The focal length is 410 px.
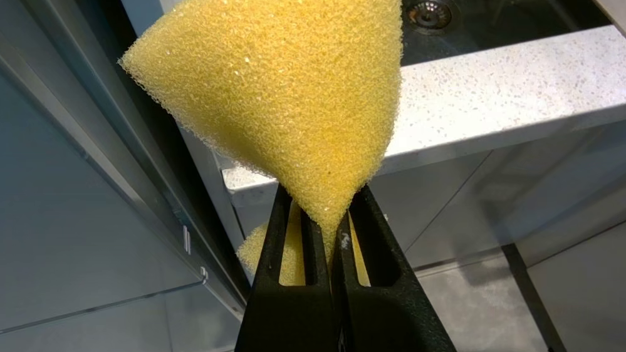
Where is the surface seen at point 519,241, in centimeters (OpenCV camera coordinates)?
(46.0, 14.7, 93.5)

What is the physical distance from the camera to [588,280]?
2.621 feet

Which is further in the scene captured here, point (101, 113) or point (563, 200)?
point (563, 200)

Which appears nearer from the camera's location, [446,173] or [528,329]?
[446,173]

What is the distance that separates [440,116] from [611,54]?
8.47 inches

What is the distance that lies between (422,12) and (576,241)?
528mm

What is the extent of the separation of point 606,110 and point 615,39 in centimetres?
9.9

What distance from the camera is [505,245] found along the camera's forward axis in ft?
3.268

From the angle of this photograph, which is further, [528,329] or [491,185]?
[528,329]

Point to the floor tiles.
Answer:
(73,347)

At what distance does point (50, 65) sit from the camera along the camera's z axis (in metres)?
0.168

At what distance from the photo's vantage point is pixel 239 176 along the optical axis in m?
0.373

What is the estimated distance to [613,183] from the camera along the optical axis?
2.171ft

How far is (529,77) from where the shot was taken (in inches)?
17.24

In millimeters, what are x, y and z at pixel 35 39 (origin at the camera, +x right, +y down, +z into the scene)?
(-113, -56, 158)

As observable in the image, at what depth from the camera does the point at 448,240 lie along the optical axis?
78.8cm

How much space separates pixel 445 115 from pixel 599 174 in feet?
1.181

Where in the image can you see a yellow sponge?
(287,72)

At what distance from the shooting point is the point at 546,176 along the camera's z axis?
0.578 meters
